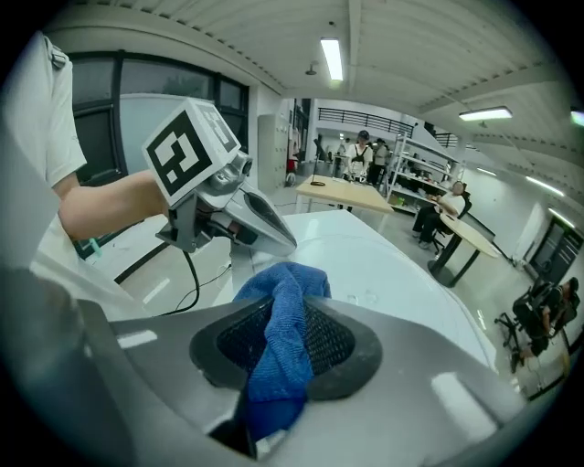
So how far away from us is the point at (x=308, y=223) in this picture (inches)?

11.3 inches

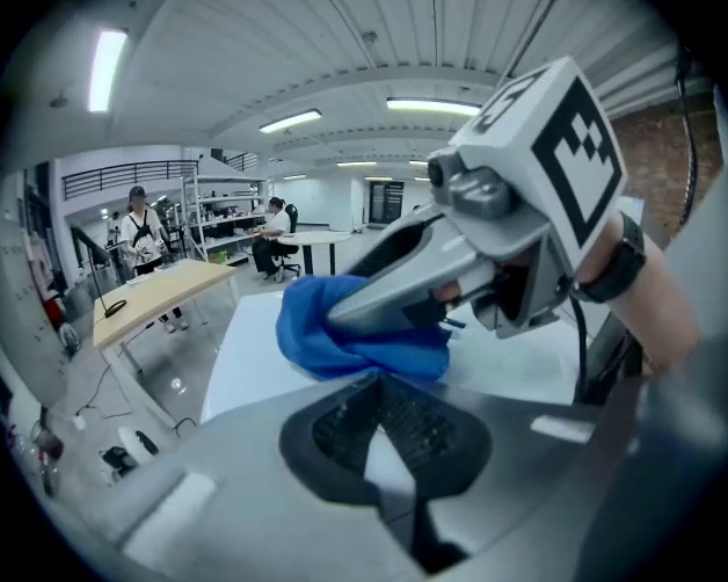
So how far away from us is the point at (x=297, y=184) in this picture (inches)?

208.0 inches

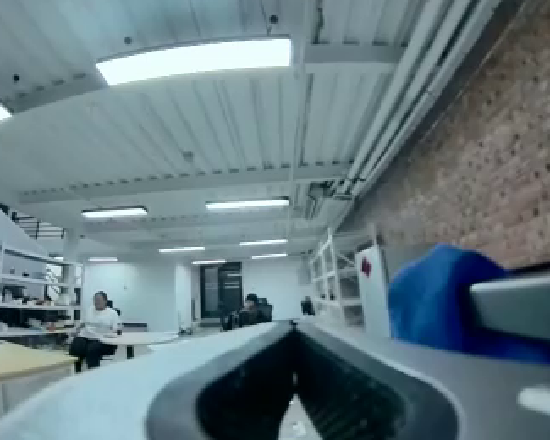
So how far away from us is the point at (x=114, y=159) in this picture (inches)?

109.4 inches

